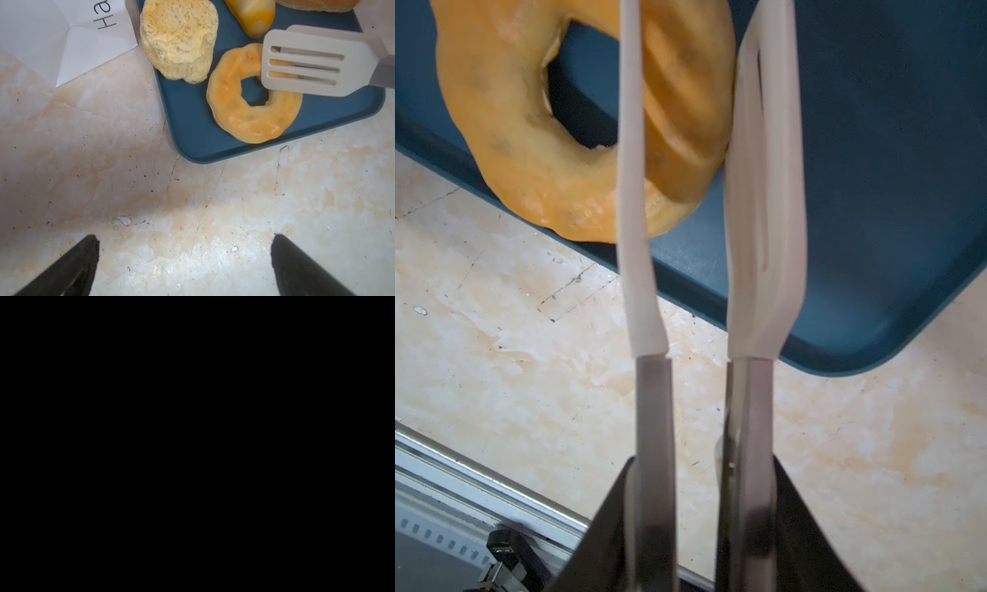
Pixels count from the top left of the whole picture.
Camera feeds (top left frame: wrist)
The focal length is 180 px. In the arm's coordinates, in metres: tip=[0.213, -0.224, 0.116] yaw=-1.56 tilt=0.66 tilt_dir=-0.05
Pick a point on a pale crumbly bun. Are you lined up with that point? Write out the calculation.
Pale crumbly bun: at (177, 37)
Going straight down, the gripper lands at: (178, 212)
Gap right in the image ≈ -0.001 m
Gap up in the image ≈ 0.160 m
Image right, in the arm's axes = (cos(yaw), sin(yaw)) = (cos(-1.56), sin(-1.56)) = (0.011, -1.000)
Image up, in the arm's axes = (-sin(yaw), cos(yaw)) = (1.000, 0.011)
Move = gap right * image right + gap up * image up = -0.001 * (0.011, -1.000) + 0.160 * (1.000, 0.011) = (0.160, 0.003) m
New position = tip + move = (0.213, -0.224) + (0.160, 0.003) = (0.373, -0.221) m
Length of the move = sqrt(0.160^2 + 0.003^2) = 0.160 m
Lined up (within 0.02 m)? 0.160 >= 0.02, so no
